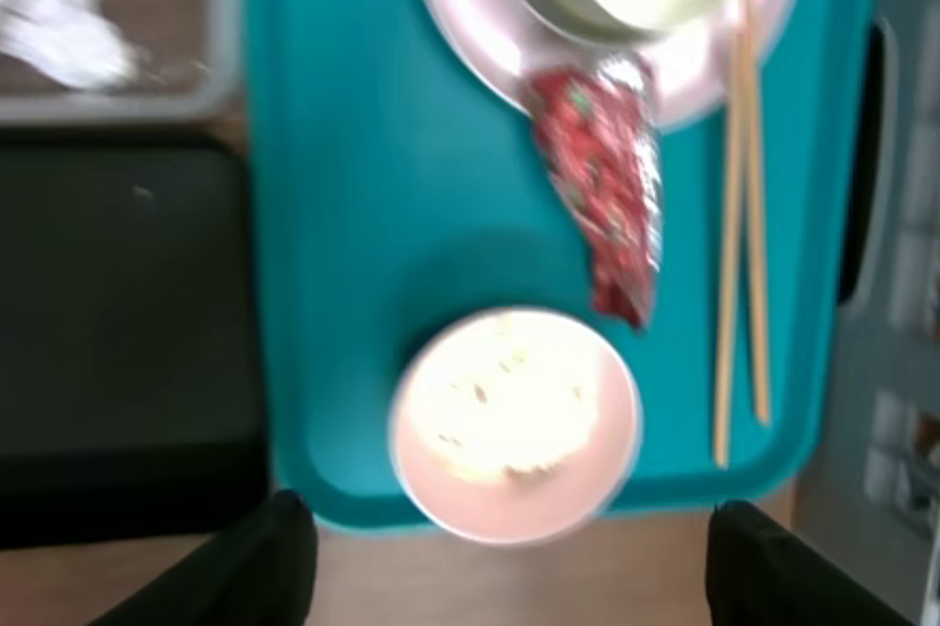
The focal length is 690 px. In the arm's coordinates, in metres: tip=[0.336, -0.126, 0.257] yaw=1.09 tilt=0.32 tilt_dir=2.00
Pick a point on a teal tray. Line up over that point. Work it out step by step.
Teal tray: at (415, 228)
Going straight down, the gripper lands at: (409, 243)
Gap right in the picture ≈ 0.003 m
Gap up in the picture ≈ 0.008 m
Picture right, in the arm's axes = (cos(yaw), sin(yaw)) = (cos(1.09), sin(1.09)) = (0.462, 0.887)
Picture up, in the arm's axes = (-sin(yaw), cos(yaw)) = (-0.887, 0.462)
Move = gap right × picture right + gap up × picture up = 0.003 × (0.462, 0.887) + 0.008 × (-0.887, 0.462) = (-0.006, 0.006) m
New position = tip + move = (0.336, -0.126) + (-0.006, 0.006) = (0.330, -0.120) m
Distance to move = √((-0.006)² + 0.006²) = 0.008 m
Lined up before the move (within 0.02 m)? 0.008 < 0.02, so yes
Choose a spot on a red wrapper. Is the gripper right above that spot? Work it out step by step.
Red wrapper: at (594, 99)
Going straight down, the gripper lands at: (409, 243)
Gap right in the picture ≈ 0.079 m
Gap up in the picture ≈ 0.071 m
Picture right, in the arm's axes = (cos(yaw), sin(yaw)) = (cos(1.09), sin(1.09)) = (0.462, 0.887)
Picture up, in the arm's axes = (-sin(yaw), cos(yaw)) = (-0.887, 0.462)
Move = gap right × picture right + gap up × picture up = 0.079 × (0.462, 0.887) + 0.071 × (-0.887, 0.462) = (-0.026, 0.103) m
New position = tip + move = (0.336, -0.126) + (-0.026, 0.103) = (0.310, -0.023) m
Distance to move = √((-0.026)² + 0.103²) = 0.106 m
Lined up (within 0.02 m)? 0.106 ≥ 0.02, so no
